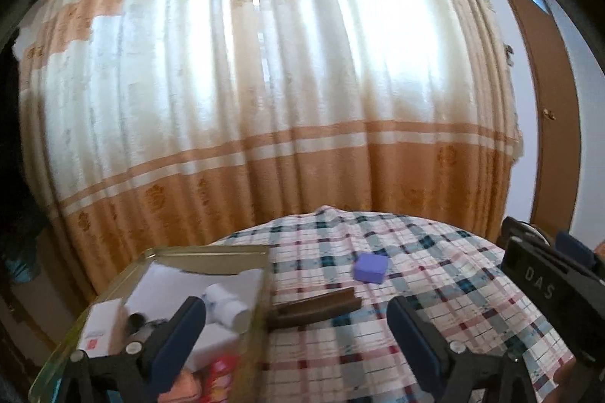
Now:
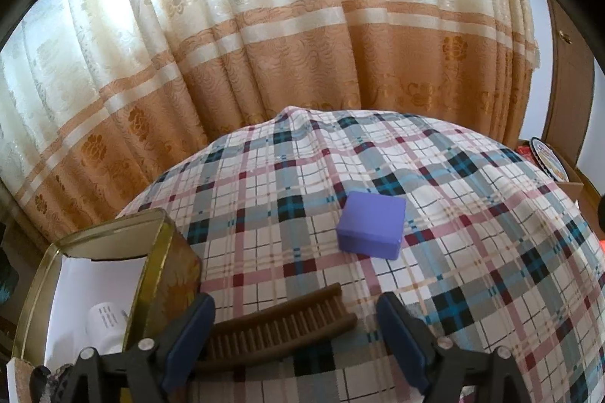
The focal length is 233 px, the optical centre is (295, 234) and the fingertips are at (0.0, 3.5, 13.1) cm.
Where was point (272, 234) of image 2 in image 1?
[318, 272]
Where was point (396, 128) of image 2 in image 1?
[390, 224]
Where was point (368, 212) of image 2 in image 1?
[369, 261]
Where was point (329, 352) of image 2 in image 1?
[349, 317]
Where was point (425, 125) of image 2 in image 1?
[408, 221]
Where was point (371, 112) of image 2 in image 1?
[376, 213]
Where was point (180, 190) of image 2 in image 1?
[254, 245]
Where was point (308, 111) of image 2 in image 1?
[337, 210]
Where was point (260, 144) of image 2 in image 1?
[307, 227]
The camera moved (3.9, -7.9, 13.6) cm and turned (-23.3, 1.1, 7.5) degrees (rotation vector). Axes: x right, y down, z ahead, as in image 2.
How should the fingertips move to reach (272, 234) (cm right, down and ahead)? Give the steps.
Match in image 1: (318, 272)
Lens distortion: small
Corrected for the turn = (318, 272) rotated by (23.3, -1.1, -7.5) degrees = (312, 173)
Parallax in y = 173 - 234 = -61 px
Pixels from centre = 173 - 234 = -61 px
Depth = (focal length * move down - pixels from centre * move ahead) / parallax = (233 * (-7.9) - (-61) * 13.6) / (-61) = (-1840.7 - (-829.6)) / (-61) = -1011.1 / (-61) = 16.6 cm
Right of the camera = (x - centre x) * depth / focal length = (272 - 295) * 16.6 / 233 = -1.6 cm
Down from the camera = (y - centre y) * depth / focal length = (234 - 234) * 16.6 / 233 = 0.0 cm
From the fingertips = (right, down, depth) - fingertips = (-1.6, 0.0, 16.6) - (0.0, 3.5, 13.1) = (-1.6, -3.5, 3.5) cm
Between the fingers? no
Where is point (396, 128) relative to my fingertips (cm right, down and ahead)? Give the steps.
Match in image 1: (390, 224)
Lens distortion: too large to triangulate
Depth ≈ 21.2 cm
Right of the camera ≈ 10.7 cm
Down from the camera ≈ -11.2 cm
From the fingertips = (right, down, depth) - fingertips = (10.7, -11.2, 21.2) - (0.0, 3.5, 13.1) = (10.7, -14.7, 8.1) cm
Between the fingers? no
